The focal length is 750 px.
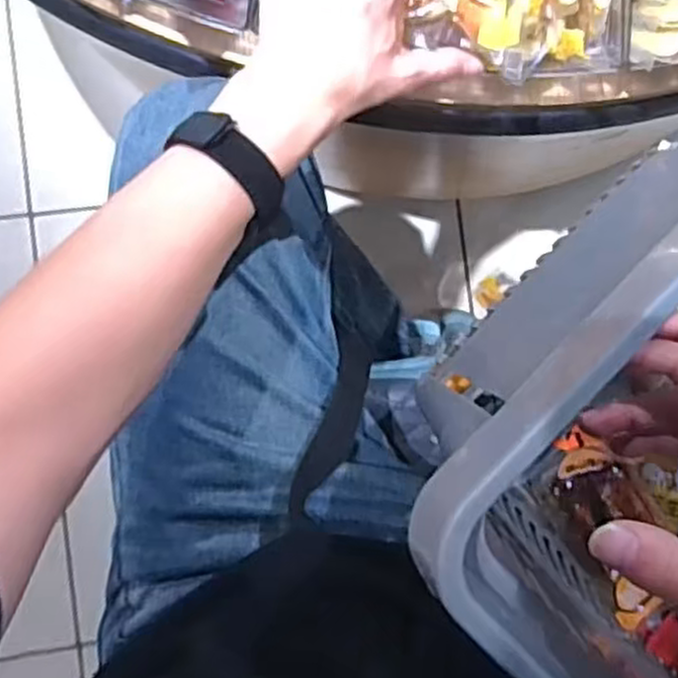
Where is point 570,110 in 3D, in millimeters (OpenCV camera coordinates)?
(181, -179, 552)

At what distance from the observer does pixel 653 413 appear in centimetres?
30.3

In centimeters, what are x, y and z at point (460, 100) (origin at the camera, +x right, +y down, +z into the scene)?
(9.2, -17.9, 54.3)

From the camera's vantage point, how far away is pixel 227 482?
1.661 feet

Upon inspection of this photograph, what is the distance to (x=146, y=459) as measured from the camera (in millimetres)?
514

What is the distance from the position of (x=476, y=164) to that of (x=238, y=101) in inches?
27.86

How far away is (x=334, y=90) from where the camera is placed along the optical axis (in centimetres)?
40.7

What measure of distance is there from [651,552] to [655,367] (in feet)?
0.207

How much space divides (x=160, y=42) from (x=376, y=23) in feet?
0.740

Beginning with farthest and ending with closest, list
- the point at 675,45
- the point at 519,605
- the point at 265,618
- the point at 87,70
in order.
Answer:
the point at 87,70
the point at 675,45
the point at 265,618
the point at 519,605

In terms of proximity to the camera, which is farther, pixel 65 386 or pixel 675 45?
pixel 675 45

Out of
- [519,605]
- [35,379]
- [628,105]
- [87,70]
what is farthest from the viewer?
[87,70]

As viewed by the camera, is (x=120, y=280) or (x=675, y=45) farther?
(x=675, y=45)

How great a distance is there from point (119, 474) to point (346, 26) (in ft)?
1.053

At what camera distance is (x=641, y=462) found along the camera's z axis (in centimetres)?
49.1

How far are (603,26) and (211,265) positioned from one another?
0.304 meters

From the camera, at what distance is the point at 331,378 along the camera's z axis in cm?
54.4

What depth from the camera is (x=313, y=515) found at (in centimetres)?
51.1

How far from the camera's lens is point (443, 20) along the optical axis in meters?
0.444

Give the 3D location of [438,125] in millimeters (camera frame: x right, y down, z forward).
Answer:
(78, -164, 558)

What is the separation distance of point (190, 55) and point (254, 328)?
0.212 meters

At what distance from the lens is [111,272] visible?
0.347 meters
